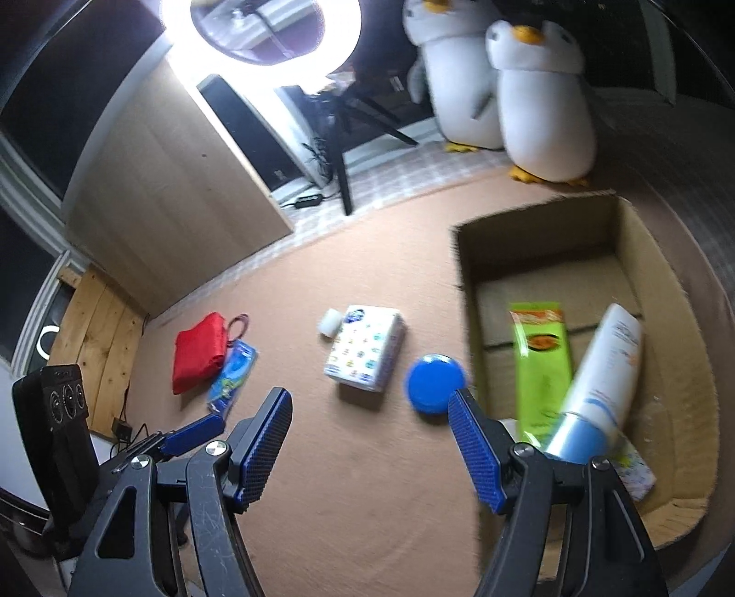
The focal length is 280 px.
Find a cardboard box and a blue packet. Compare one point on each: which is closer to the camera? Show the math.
Cardboard box: pixel (361, 359), depth ≈ 24.5 cm
Blue packet: pixel (241, 359), depth ≈ 36.1 cm
Comparison: 24.5 < 36.1
Closer: cardboard box
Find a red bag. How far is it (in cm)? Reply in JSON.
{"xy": [202, 345], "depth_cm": 37.1}
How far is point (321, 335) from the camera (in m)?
0.319
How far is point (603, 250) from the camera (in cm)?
19.8
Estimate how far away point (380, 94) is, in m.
0.390
